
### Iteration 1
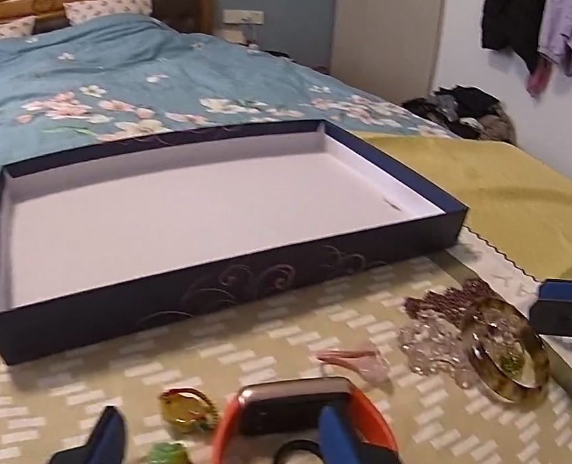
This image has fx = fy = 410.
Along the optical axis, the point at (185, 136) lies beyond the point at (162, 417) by 202 millimeters.
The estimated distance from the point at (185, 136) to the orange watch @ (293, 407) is 264 millimeters.
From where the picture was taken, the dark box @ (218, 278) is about 188 millimeters away.

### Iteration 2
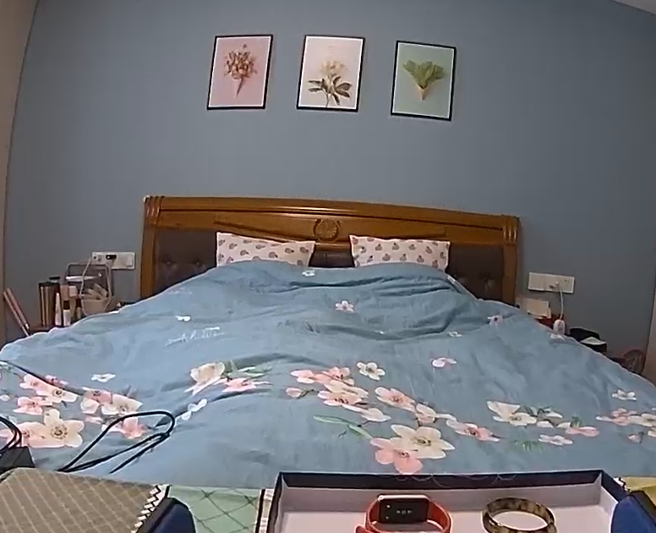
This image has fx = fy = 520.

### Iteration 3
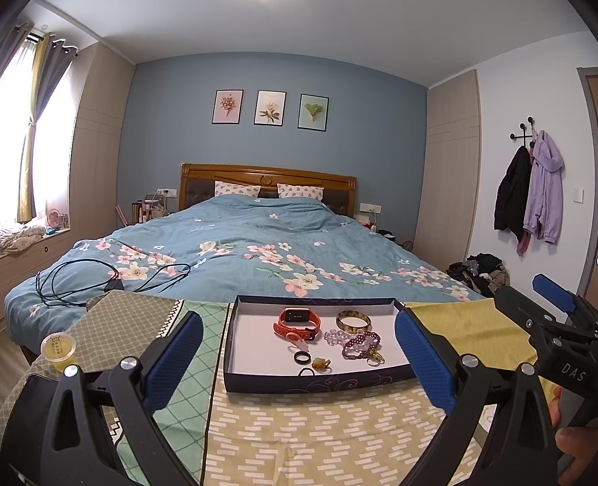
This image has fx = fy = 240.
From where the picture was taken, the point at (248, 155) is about 2292 millimeters away.
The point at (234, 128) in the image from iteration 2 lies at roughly 2485 millimeters from the camera.
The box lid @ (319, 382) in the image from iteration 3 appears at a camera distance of 231 millimeters.
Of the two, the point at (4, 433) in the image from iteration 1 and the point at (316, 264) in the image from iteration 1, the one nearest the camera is the point at (4, 433) in the image from iteration 1.
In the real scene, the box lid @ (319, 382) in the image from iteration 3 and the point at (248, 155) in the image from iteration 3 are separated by 2370 millimeters, point to point.
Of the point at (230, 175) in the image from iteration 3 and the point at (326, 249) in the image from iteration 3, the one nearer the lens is the point at (326, 249) in the image from iteration 3.
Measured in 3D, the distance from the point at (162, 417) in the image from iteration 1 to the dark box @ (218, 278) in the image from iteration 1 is 71 millimeters.
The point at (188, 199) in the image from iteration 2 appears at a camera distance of 2455 millimeters.
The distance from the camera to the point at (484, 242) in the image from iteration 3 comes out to 1562 millimeters.
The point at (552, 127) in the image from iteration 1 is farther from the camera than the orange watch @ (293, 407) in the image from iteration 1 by 1291 millimeters.
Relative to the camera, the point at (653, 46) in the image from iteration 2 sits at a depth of 2367 millimeters.
